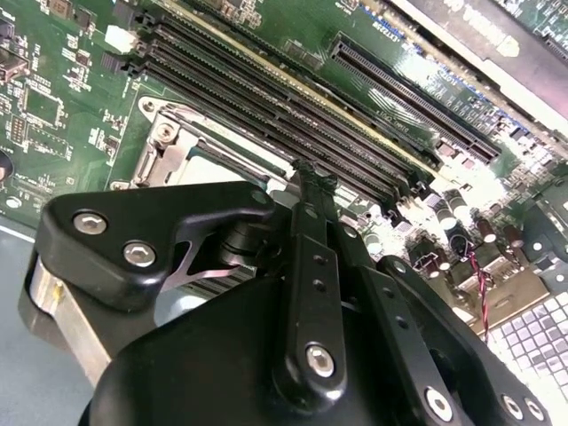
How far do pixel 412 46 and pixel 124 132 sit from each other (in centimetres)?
13.8

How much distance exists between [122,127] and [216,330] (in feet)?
0.459

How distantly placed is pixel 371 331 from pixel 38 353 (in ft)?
1.012

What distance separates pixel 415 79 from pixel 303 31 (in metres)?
0.051

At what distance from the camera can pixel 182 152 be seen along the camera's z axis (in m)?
0.169

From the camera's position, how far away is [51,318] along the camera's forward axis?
0.078 m

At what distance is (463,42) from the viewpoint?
7.6 centimetres

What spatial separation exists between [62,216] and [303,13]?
0.115m

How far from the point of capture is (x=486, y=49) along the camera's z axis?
7.7cm

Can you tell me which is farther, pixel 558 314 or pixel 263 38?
pixel 558 314

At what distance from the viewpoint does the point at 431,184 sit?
0.167 meters

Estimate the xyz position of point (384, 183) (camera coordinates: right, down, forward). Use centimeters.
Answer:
(5.1, -1.4, 17.7)

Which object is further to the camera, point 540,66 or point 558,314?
point 558,314

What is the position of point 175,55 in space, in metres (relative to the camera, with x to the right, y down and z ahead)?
(-0.044, -0.064, 0.144)

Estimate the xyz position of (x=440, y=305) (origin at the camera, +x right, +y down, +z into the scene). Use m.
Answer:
(0.047, 0.028, 0.103)

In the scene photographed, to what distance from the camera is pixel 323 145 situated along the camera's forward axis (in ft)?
0.550

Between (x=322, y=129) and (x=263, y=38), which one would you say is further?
(x=322, y=129)

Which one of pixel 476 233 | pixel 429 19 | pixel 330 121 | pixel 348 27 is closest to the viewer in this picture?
pixel 429 19

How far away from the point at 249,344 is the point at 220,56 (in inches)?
4.75

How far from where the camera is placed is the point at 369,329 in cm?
8.2

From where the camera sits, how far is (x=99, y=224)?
0.240ft

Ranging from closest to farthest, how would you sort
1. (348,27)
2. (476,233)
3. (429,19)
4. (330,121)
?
(429,19), (348,27), (330,121), (476,233)

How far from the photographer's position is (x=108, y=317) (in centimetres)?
6.8
